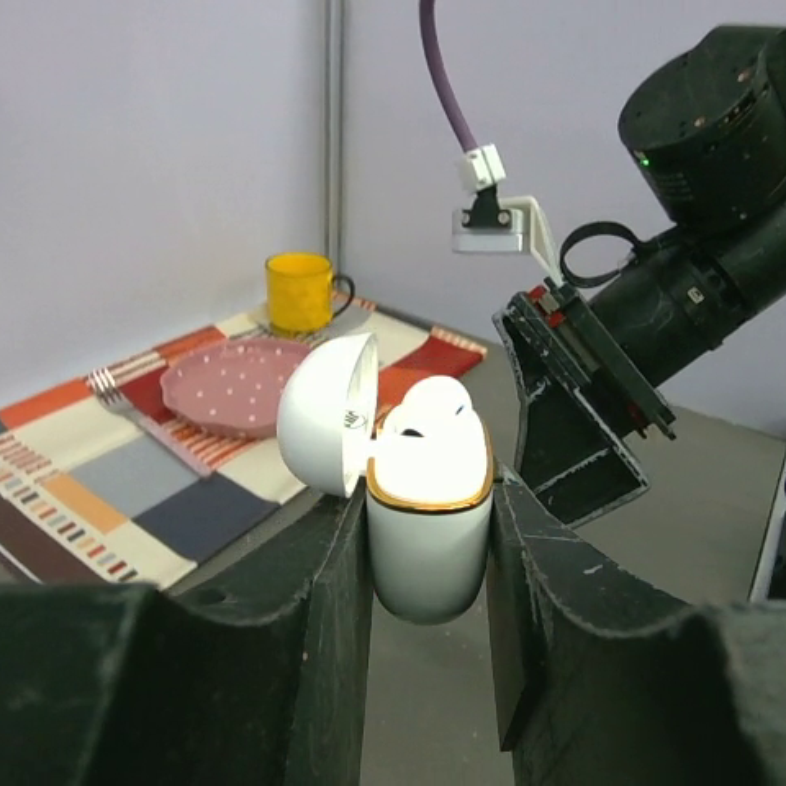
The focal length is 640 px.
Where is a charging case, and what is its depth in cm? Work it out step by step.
Pixel: (426, 465)
Endpoints: (320, 345), (481, 580)
Apparent span = √((481 - 320)² + (580 - 345)²) = 285 px
True span ≈ 5.3 cm
Distance = focal length × true span / apparent span = 640 × 5.3 / 285 = 11.9 cm
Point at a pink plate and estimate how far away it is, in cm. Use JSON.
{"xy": [223, 388], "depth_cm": 72.0}
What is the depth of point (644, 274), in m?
0.30
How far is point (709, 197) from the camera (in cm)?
25.7
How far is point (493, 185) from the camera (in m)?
0.31
